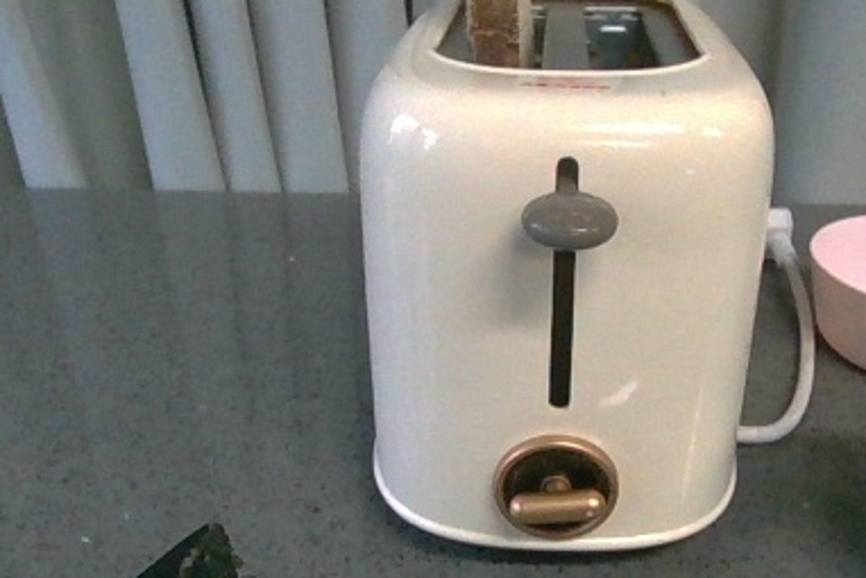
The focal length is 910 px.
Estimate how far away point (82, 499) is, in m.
0.343
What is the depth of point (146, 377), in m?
0.421
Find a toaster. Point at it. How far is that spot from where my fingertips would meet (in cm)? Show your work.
Where the fingertips would meet: pixel (597, 537), depth ~ 10.2 cm
Toaster: pixel (567, 209), depth ~ 22.5 cm
Forward = object depth - fingertip depth = 22.5 - 10.2 = 12.3 cm
Right of the fingertips ~ 0.3 cm
Down from the fingertips ~ -5.5 cm
Distance = sqrt(forward**2 + right**2 + down**2) = sqrt(12.3**2 + 0.3**2 + (-5.5)**2) = 13.5 cm
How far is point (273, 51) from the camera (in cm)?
58.4
